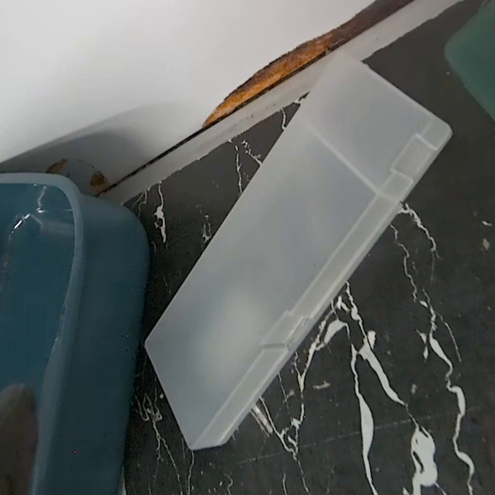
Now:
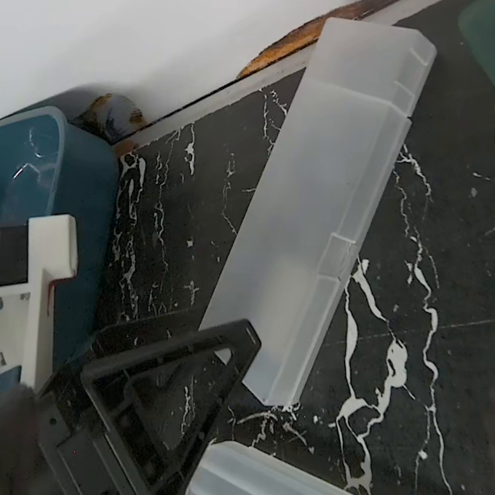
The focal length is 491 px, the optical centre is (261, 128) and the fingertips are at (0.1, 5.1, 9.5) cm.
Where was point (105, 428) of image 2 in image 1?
out of view
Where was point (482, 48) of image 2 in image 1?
[473, 78]
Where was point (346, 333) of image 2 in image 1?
[359, 422]
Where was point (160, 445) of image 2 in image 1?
out of view
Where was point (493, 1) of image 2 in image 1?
[481, 26]
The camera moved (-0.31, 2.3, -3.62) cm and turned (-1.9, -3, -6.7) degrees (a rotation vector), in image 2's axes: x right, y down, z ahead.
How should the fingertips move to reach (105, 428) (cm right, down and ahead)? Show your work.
In image 1: out of view, so can't triangulate
Estimated depth ≈ 18.9 cm
Right of the camera ≈ -6.0 cm
Down from the camera ≈ 10.8 cm
From the fingertips = (right, down, depth) - fingertips = (-6.0, 10.8, 18.9) - (0.1, 5.1, 9.5) = (-6.1, 5.7, 9.4) cm
Would closing now pinch that exact spot? no
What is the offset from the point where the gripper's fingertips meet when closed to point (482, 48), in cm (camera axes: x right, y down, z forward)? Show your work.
In image 1: (473, 78)
Lens distortion: small
Without the rotation = (473, 78) rotated by (1.9, 3, 6.7) degrees = (510, 87)
Shift in y = 87 - 48 = 39 px
Pixels from centre = 87 - 128 = -41 px
Depth = (focal length · move down - pixels from centre · move ahead) / shift = (491 · 2.3 - (-41) · (-3.62)) / 39 = (1129.3 - 148.42) / 39 = 980.88 / 39 = 25.2 cm
Right of the camera ≈ 11.4 cm
Down from the camera ≈ -3.9 cm
From the fingertips = (right, down, depth) - fingertips = (11.4, -3.9, 25.2) - (0.1, 5.1, 9.5) = (11.3, -9.0, 15.7) cm
Would closing now pinch that exact spot? no
